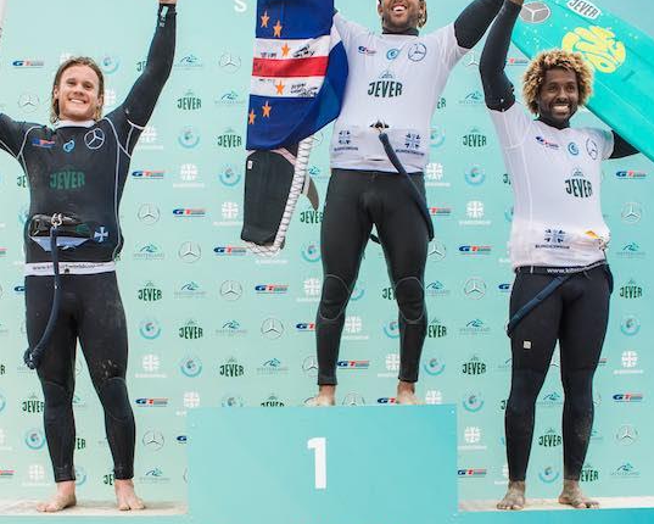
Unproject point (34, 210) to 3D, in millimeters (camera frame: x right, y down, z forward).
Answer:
(-994, -176, 3379)

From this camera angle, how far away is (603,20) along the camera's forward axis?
14.9ft

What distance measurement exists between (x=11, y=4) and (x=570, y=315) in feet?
10.1

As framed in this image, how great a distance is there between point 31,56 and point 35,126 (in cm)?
148

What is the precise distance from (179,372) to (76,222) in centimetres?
162

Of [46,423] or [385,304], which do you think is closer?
[46,423]

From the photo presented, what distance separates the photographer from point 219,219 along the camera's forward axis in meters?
4.81

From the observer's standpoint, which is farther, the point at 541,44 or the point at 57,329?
the point at 541,44

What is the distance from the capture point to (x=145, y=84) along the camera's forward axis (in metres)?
3.46

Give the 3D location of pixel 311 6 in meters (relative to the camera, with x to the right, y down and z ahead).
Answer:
(-0.06, -0.90, 3.48)

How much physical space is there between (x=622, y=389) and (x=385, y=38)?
2307mm

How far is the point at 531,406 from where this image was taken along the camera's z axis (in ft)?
11.2

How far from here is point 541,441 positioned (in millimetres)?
4870

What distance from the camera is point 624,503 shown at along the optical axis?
11.2 feet

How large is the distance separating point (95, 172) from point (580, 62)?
175 cm

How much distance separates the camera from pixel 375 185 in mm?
3422

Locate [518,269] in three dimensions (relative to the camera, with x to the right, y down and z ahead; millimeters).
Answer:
(667, 27, 3505)

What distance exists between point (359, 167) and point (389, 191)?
13 cm

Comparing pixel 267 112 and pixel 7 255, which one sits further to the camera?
pixel 7 255

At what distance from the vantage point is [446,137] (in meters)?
4.87

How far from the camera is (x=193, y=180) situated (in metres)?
4.81
